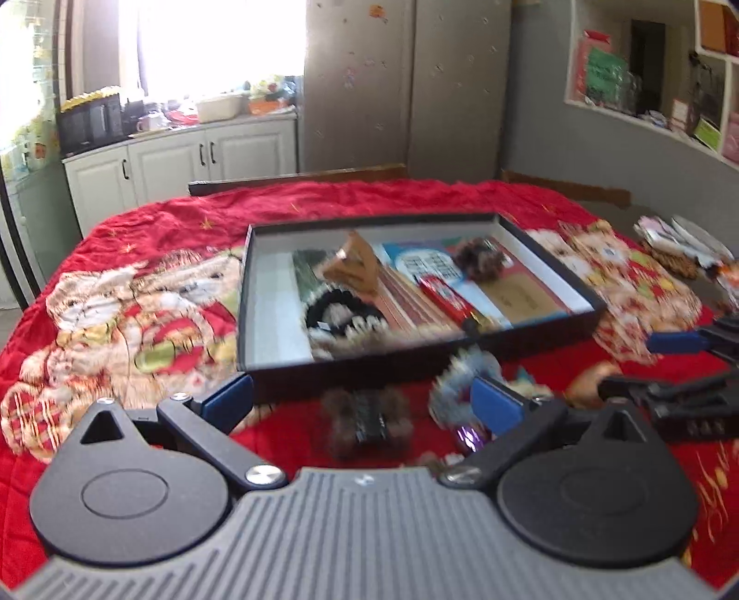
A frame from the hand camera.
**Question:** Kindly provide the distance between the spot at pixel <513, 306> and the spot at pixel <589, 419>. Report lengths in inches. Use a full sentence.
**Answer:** The spot at pixel <513, 306> and the spot at pixel <589, 419> are 10.0 in apart.

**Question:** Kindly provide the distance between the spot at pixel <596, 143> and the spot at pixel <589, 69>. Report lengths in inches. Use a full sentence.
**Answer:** The spot at pixel <596, 143> and the spot at pixel <589, 69> are 11.7 in apart.

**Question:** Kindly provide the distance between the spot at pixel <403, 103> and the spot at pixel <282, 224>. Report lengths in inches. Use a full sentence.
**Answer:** The spot at pixel <403, 103> and the spot at pixel <282, 224> are 45.2 in apart.

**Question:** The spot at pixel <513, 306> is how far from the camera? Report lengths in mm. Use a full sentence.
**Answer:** In this image, the depth of the spot at pixel <513, 306> is roughly 316 mm.

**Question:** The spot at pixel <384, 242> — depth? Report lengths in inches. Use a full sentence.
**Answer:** The spot at pixel <384, 242> is at a depth of 15.9 in.

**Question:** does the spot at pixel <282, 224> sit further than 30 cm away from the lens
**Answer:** Yep.

